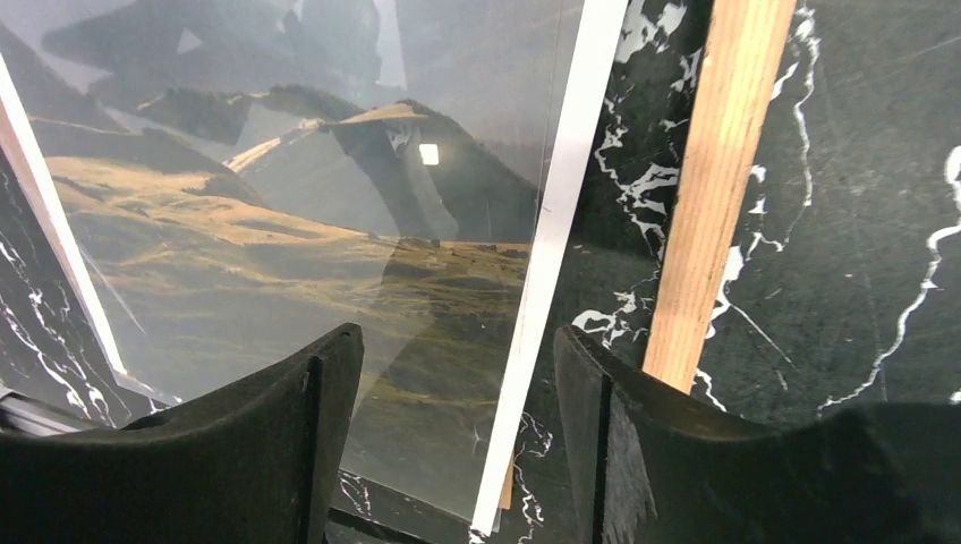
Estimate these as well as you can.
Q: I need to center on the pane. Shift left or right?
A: left
